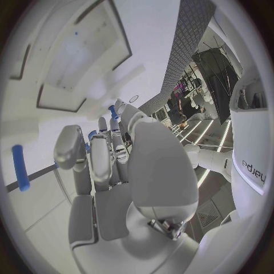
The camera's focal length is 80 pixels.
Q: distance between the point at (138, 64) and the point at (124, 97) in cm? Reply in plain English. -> The distance from the point at (138, 64) to the point at (124, 97) is 5.6 cm.
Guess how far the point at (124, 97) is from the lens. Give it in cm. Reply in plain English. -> By my estimate, the point at (124, 97) is 12.9 cm from the camera.
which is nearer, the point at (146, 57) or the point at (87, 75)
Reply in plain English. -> Measured from the camera, the closer of the point at (146, 57) and the point at (87, 75) is the point at (87, 75).
